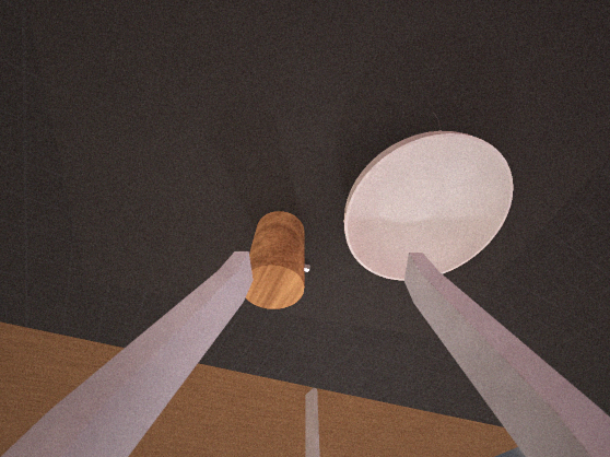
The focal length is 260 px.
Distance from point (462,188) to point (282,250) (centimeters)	19.3
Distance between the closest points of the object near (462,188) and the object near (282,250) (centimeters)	4.4
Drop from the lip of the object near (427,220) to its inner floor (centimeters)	4.4
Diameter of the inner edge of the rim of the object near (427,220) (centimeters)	14.9
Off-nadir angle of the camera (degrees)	33
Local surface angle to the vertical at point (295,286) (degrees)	90
